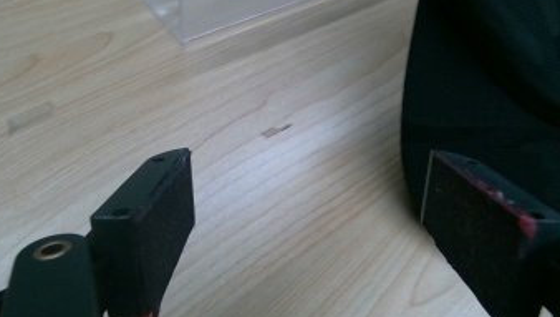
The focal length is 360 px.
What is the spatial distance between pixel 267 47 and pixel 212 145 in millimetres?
86

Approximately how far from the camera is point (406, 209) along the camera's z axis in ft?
0.629

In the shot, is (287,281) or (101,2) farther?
(101,2)

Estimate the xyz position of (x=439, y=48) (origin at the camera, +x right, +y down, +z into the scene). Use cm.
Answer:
(7.4, -5.1, 16.4)

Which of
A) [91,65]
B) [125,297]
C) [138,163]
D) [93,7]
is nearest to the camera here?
[125,297]

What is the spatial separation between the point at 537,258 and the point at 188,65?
0.198 meters

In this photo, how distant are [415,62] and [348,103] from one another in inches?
2.33

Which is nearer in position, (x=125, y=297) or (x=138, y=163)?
(x=125, y=297)

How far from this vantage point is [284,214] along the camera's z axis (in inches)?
6.99

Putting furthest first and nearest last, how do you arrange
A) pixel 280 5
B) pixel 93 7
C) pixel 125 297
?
pixel 280 5 > pixel 93 7 > pixel 125 297

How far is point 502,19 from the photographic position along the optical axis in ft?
0.472

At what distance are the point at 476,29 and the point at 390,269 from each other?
114 mm

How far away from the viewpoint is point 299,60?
236 mm

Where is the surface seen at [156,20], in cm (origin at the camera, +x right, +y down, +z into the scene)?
(-8.1, -9.0, 23.2)

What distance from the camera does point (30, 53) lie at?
199 mm

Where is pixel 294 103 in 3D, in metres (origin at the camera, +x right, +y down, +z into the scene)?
(0.008, -0.033, 0.216)

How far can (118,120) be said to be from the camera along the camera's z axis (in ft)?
0.616

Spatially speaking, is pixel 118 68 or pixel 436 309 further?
pixel 118 68

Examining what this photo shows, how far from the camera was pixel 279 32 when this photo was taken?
24.7 centimetres

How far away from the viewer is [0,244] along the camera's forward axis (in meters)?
0.147

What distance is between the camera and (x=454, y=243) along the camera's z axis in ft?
0.270

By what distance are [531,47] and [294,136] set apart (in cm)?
11.6

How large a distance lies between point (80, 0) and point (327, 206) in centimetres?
20.5
